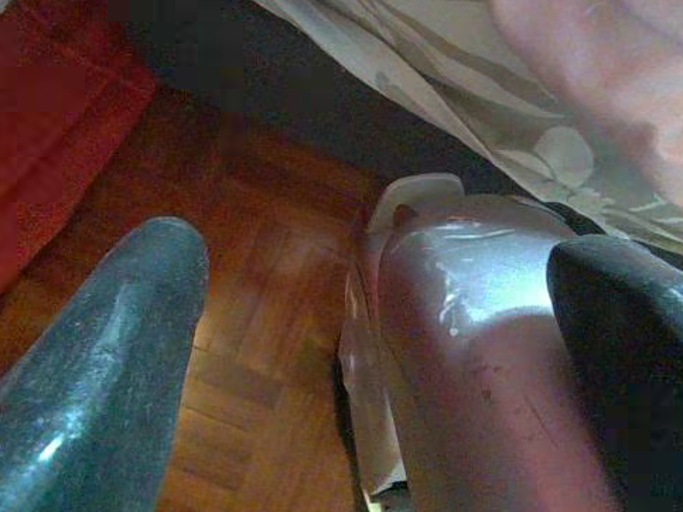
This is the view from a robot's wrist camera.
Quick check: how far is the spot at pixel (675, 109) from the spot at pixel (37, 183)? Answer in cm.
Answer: roughly 42.6 cm
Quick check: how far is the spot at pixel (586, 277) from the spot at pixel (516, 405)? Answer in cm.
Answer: roughly 2.3 cm
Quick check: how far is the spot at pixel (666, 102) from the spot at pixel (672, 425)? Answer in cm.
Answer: roughly 11.1 cm
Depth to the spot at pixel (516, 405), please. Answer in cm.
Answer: roughly 9.2 cm
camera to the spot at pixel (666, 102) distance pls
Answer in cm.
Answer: roughly 14.9 cm
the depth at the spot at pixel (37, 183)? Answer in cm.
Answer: roughly 42.6 cm
